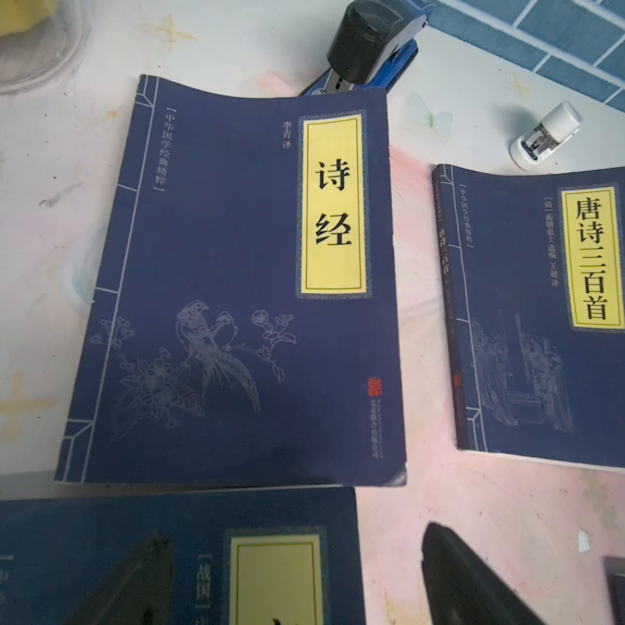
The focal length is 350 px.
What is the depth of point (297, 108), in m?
0.18
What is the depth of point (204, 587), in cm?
11.2
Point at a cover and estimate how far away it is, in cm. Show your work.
Position in the image: (240, 378)
Edges: (97, 279), (395, 285)
Apparent size = sqrt((395 - 97)**2 + (285 - 279)**2) = 298 px
Physical size ~ 12.6 cm
Distance = focal length * physical size / apparent size = 350 * 12.6 / 298 = 14.8 cm
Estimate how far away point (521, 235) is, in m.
0.23
